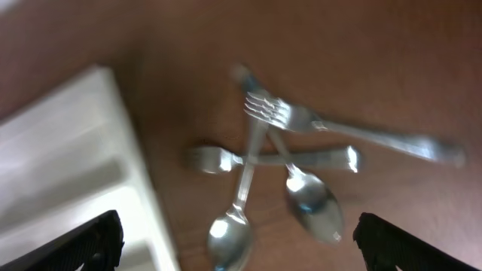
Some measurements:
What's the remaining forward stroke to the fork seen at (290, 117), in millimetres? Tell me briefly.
About 153 millimeters along the axis.
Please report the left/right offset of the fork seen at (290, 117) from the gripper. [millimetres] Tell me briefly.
From here, 49 millimeters to the right.
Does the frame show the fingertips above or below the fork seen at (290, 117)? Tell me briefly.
In the frame, the fingertips are below the fork seen at (290, 117).
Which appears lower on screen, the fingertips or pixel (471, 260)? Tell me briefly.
Pixel (471, 260) is lower in the photo.
